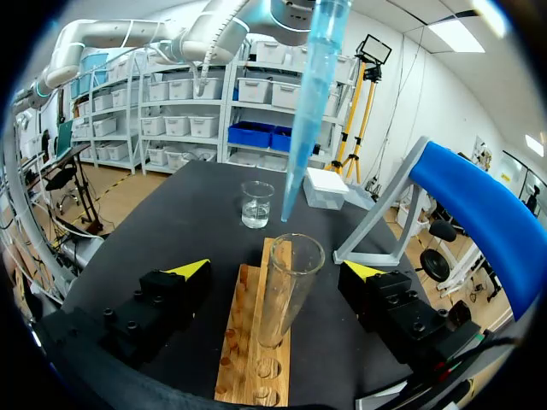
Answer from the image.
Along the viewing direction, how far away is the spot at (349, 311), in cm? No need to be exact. 23cm from the camera.
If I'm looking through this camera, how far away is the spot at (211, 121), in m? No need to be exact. 1.64m, roughly.
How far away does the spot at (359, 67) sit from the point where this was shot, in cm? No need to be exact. I'd say 121cm.
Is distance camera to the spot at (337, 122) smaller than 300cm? Yes
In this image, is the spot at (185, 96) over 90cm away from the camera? Yes
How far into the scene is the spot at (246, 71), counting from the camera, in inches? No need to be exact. That's 65in.
